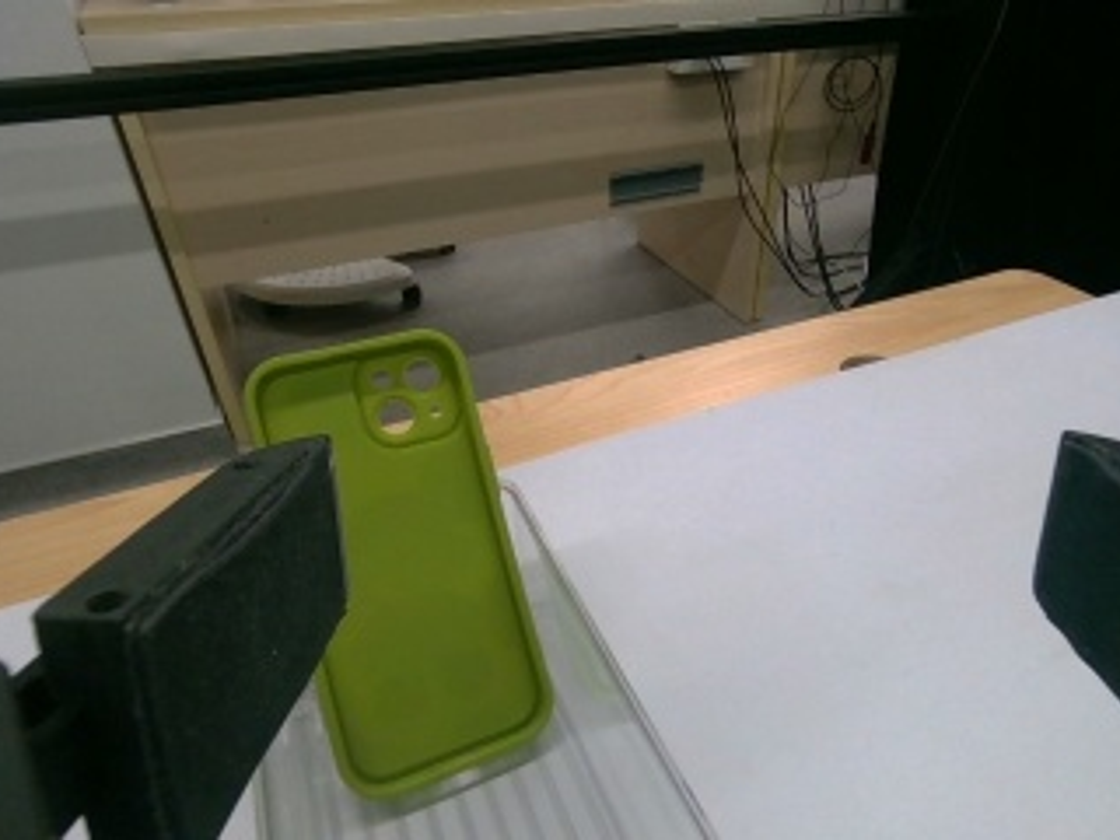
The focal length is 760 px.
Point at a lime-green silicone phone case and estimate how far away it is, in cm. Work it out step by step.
Position in the image: (432, 677)
Endpoints: (348, 348), (454, 772)
Size in pixels = √((454 - 348)² + (772 - 348)²) = 437 px
True size ≈ 15.4 cm
Distance = focal length × true size / size in pixels = 760 × 15.4 / 437 = 26.8 cm
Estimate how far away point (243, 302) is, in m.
1.990
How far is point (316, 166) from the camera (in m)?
1.299
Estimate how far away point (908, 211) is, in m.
1.534
